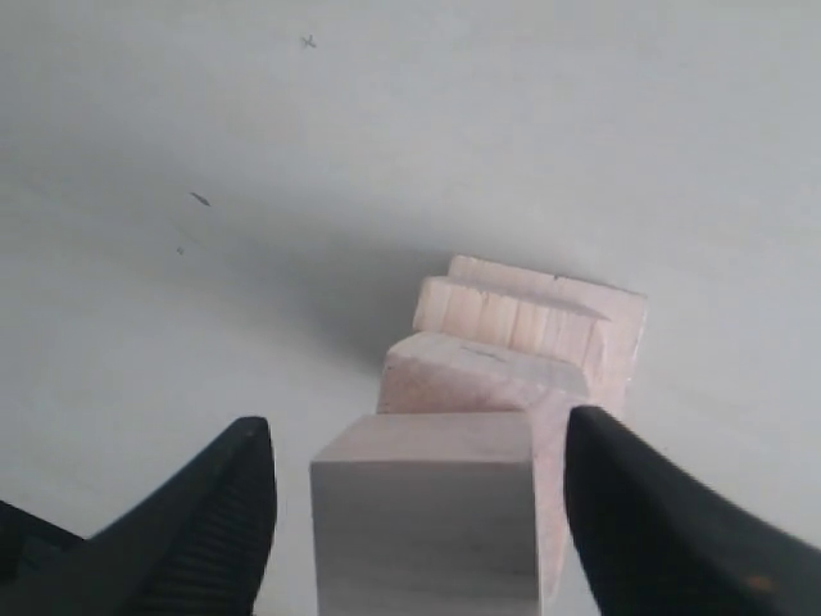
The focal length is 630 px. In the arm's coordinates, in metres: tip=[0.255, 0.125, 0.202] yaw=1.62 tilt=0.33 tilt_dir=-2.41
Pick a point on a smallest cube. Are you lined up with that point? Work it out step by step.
Smallest cube: pixel (426, 507)
Spot straight below the gripper: (416, 461)
Error right in the picture ≈ 0.004 m
Error up in the picture ≈ -0.005 m
Picture right, in the arm's axes = (cos(yaw), sin(yaw)) = (cos(1.62), sin(1.62)) = (-0.049, 0.999)
Picture up, in the arm's axes = (-sin(yaw), cos(yaw)) = (-0.999, -0.049)
Move = error right × picture right + error up × picture up = 0.004 × (-0.049, 0.999) + (-0.005) × (-0.999, -0.049) = (0.005, 0.004) m
Target = tip + move = (0.255, 0.125) + (0.005, 0.004) = (0.260, 0.129) m
Length of the move = √(0.005² + 0.004²) = 0.006 m
Lined up (within 0.02 m)? 0.006 < 0.02, so yes
